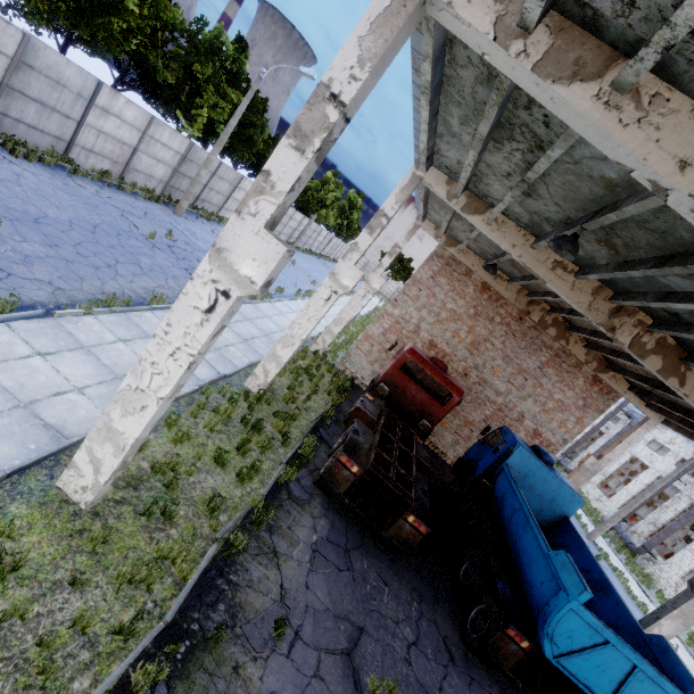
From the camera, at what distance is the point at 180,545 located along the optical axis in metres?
5.40

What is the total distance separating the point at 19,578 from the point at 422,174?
34.3 feet

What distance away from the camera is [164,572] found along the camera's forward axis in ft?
17.5

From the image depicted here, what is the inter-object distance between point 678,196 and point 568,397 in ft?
50.8

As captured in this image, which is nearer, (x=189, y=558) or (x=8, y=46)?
(x=189, y=558)

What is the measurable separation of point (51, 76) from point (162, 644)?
18161mm

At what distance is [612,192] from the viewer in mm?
5346

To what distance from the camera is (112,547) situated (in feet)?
16.8

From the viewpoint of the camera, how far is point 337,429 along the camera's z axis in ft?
42.5

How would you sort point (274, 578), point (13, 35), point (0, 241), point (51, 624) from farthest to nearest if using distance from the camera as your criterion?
point (13, 35)
point (0, 241)
point (274, 578)
point (51, 624)

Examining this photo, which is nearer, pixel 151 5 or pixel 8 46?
pixel 8 46

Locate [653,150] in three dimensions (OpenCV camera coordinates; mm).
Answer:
(2765, -1770, 3354)

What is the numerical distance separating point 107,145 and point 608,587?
80.7 ft

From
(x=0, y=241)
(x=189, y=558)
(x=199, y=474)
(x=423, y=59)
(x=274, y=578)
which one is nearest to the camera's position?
(x=423, y=59)

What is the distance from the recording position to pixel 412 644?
741 centimetres

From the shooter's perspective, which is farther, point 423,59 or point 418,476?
point 418,476

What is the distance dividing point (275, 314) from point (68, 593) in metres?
15.0

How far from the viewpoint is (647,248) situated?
6118 mm

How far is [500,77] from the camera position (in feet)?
13.7

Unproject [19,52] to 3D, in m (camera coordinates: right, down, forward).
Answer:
(-10.67, -9.57, 11.87)

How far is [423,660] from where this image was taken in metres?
7.28

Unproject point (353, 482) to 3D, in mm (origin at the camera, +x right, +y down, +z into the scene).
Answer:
(148, 3402, 9051)

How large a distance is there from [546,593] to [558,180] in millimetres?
8088
